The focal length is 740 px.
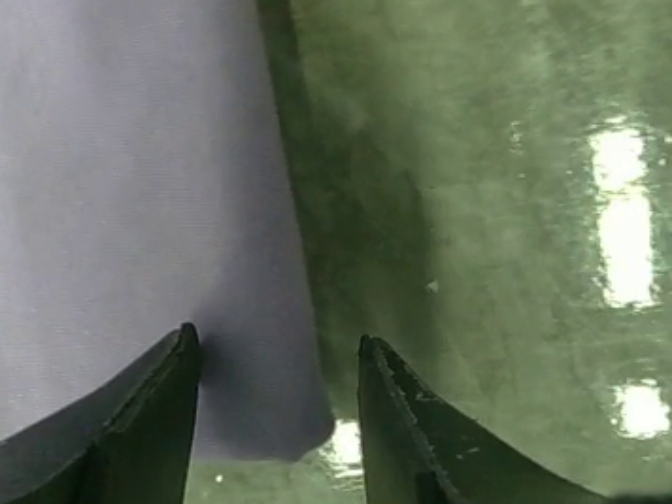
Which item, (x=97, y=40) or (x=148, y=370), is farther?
(x=97, y=40)

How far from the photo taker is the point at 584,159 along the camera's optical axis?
0.15 m

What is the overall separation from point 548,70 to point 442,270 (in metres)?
0.05

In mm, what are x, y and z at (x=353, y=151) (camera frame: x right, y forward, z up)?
(4, 160, 21)

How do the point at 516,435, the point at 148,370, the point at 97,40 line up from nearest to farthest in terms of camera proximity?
1. the point at 148,370
2. the point at 97,40
3. the point at 516,435

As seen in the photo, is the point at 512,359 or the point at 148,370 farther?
the point at 512,359

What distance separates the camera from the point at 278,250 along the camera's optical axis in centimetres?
15.3

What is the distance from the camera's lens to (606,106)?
5.96 inches

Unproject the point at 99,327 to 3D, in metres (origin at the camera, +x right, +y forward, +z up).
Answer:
(-0.052, 0.161, -0.017)

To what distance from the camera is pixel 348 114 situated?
6.25 inches

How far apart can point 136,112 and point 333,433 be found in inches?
3.34

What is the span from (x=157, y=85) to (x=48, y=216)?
38 mm

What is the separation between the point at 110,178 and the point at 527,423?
0.345ft

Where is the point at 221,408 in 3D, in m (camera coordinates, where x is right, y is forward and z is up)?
(-0.025, 0.160, -0.034)

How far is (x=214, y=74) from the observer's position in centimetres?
14.4

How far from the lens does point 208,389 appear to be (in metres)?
0.16

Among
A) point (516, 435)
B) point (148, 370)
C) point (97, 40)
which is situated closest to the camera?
point (148, 370)

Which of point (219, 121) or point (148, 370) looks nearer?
point (148, 370)

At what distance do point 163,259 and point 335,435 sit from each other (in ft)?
0.19

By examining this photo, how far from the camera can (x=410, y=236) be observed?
0.16 m

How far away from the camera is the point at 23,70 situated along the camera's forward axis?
0.493ft

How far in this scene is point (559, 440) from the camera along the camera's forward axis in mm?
165

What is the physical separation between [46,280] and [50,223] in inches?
0.51
